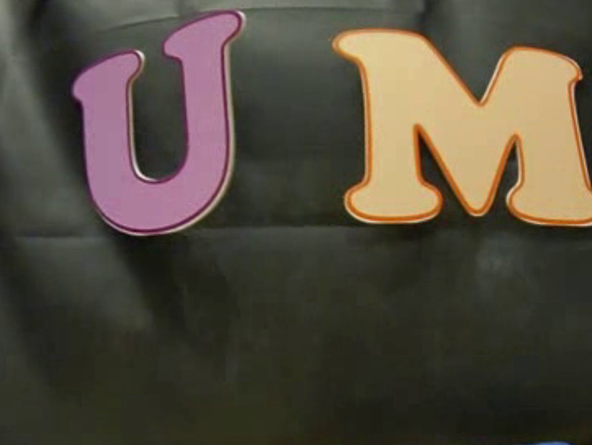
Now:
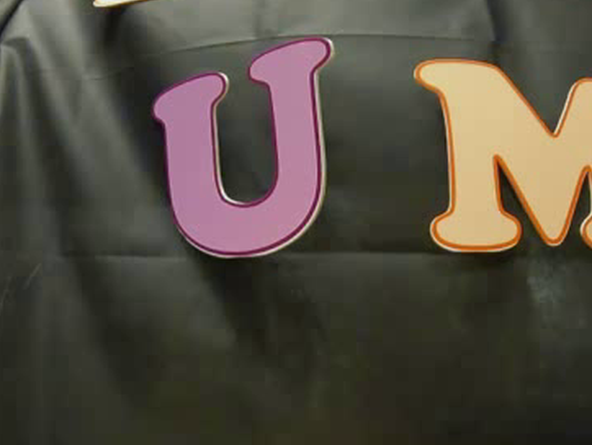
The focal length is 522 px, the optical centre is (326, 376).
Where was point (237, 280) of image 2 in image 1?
[153, 258]
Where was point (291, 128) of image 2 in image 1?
[203, 102]
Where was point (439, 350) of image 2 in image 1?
[356, 326]
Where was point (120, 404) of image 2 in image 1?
[39, 388]
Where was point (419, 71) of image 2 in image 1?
[339, 41]
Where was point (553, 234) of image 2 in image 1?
[477, 204]
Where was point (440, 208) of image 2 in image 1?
[356, 179]
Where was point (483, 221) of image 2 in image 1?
[401, 192]
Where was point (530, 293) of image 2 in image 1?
[452, 266]
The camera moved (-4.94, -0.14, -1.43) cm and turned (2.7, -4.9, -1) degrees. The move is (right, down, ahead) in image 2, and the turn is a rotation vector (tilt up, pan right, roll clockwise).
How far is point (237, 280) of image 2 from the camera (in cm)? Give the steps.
In image 1: (153, 258)
Lens distortion: too large to triangulate
Depth: about 65.7 cm
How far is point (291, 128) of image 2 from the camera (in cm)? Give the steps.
In image 1: (203, 102)
Lens distortion: too large to triangulate
Depth: about 54.7 cm
